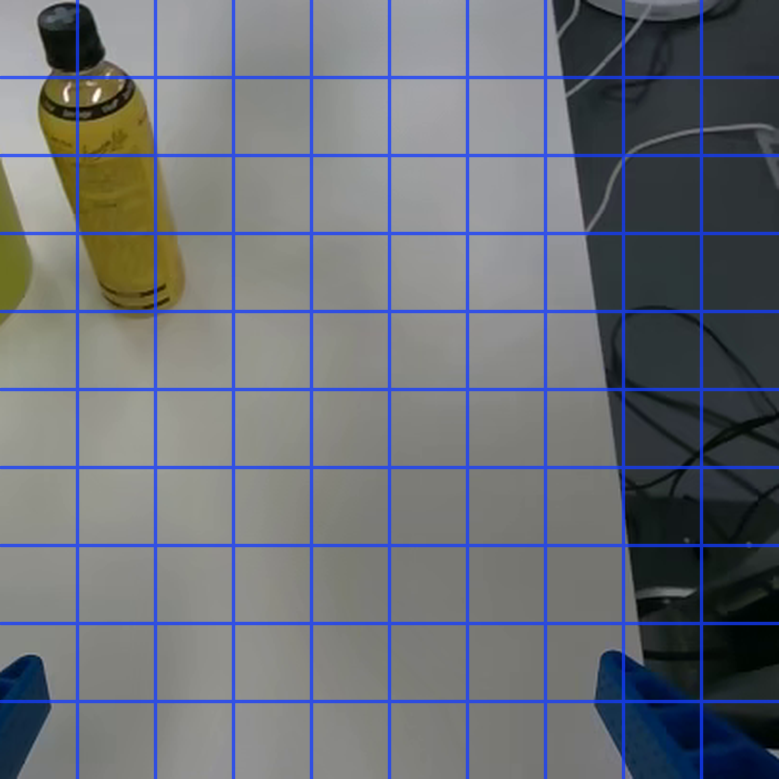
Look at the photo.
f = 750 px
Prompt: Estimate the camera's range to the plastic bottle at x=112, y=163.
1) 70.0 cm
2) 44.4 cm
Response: 2

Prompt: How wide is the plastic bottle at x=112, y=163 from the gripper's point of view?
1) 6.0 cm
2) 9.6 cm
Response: 1

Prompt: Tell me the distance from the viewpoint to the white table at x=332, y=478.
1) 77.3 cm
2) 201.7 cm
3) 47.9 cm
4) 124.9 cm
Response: 3

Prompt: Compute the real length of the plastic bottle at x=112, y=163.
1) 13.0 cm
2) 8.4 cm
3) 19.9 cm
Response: 3

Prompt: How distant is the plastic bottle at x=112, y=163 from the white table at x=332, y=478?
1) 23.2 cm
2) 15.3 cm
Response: 1

